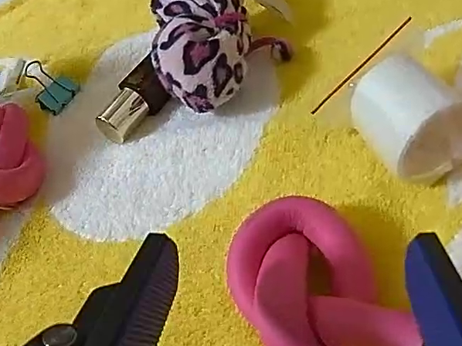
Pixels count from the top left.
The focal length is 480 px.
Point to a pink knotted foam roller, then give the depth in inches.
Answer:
(x=300, y=290), 5.4 in
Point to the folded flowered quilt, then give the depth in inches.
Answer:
I don't see a folded flowered quilt.
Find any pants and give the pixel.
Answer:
The camera can't see the pants from here.
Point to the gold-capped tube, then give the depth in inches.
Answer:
(x=130, y=112), 9.0 in
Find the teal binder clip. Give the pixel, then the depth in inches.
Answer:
(x=59, y=93), 10.5 in
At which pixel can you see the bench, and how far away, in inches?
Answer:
I don't see the bench anywhere in the frame.
